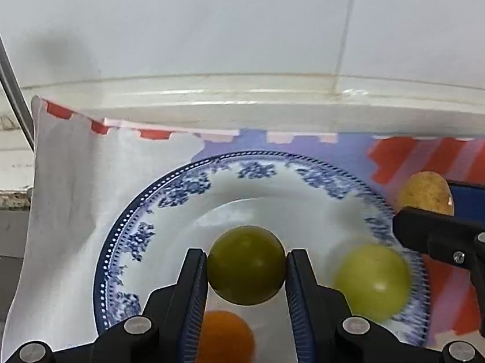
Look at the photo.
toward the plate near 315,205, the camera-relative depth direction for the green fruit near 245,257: farther
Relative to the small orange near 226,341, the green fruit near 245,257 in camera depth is closer.
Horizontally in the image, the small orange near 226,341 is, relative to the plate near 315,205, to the left.
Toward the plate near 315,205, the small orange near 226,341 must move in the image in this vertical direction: up.
